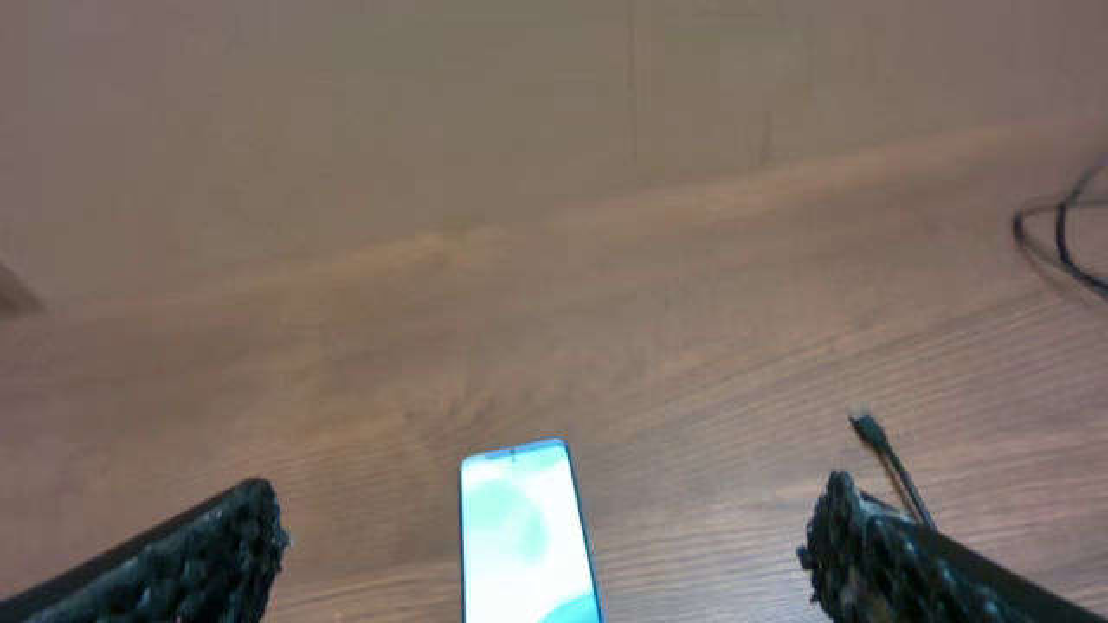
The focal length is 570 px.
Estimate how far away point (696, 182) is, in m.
0.617
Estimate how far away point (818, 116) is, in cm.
60.3
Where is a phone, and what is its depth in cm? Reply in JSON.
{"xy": [528, 578], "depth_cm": 31.3}
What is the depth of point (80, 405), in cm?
49.1
